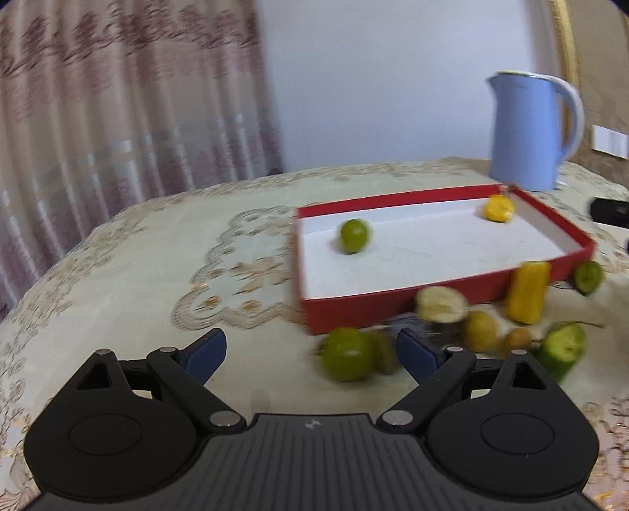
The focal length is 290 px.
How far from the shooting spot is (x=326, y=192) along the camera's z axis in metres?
0.511

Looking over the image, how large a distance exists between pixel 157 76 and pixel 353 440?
1082mm

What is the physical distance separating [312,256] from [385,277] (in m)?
0.087

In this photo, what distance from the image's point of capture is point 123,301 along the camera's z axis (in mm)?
290

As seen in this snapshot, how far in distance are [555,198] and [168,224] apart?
0.711 metres

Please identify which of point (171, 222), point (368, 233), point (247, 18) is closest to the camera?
point (368, 233)

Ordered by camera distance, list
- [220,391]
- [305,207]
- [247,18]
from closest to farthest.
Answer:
[220,391] < [305,207] < [247,18]

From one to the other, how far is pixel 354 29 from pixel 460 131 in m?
0.643

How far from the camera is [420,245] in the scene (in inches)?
12.02

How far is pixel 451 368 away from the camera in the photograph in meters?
0.079

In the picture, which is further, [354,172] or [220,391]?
[354,172]

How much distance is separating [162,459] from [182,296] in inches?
10.39

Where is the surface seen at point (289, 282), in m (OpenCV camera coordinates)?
(-0.023, 0.021, 0.284)

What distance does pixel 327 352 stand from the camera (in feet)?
0.566

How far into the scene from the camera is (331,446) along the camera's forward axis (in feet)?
0.169

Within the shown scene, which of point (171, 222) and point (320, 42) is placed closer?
point (171, 222)

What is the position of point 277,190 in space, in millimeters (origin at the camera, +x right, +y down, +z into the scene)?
(-67, -136, 551)

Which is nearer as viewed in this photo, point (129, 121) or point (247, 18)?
point (129, 121)

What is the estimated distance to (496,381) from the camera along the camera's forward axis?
0.069 metres

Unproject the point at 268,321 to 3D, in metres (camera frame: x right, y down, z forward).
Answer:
(-0.037, 0.050, 0.239)

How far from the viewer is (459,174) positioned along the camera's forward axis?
532 mm

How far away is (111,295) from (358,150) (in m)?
1.184

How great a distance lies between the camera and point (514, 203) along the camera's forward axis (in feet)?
1.139
